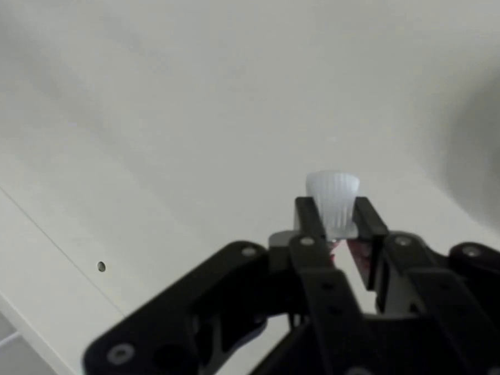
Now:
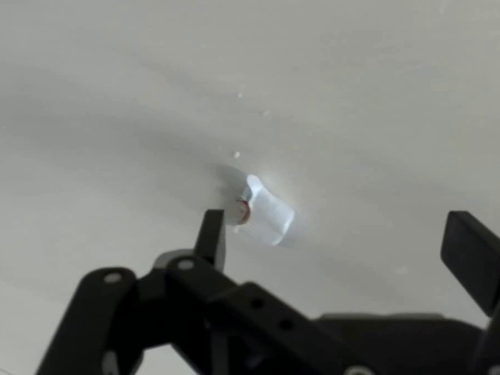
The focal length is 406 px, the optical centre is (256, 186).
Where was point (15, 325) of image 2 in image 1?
[44, 151]
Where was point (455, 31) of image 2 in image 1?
out of view
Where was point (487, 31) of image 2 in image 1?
out of view
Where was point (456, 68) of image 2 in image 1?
[399, 3]
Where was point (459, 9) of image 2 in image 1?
out of view
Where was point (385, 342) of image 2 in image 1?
on the gripper
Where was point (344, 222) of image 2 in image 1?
[313, 96]
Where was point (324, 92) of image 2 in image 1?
[326, 2]
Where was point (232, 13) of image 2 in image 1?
out of view
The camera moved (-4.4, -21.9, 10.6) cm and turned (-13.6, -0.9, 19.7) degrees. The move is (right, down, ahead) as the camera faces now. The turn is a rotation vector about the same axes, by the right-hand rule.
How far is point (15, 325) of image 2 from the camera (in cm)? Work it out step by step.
Same point in image 1: (44, 151)
Lens distortion: small
Without the rotation = (44, 151) rotated by (13.6, 0.9, -19.7) degrees = (30, 129)
Disparity in y = 129 - 325 = -196 px
Pixels from centre = 129 - 186 = -57 px
Depth = (focal length · move down - pixels from centre · move ahead) / disparity = (406 · (-21.9) - (-57) · 10.6) / (-196) = (-8891.4 - (-604.2)) / (-196) = -8287.2 / (-196) = 42.3 cm
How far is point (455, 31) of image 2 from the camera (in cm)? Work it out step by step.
Same point in image 1: out of view, so can't triangulate
Depth ≈ 19.6 cm
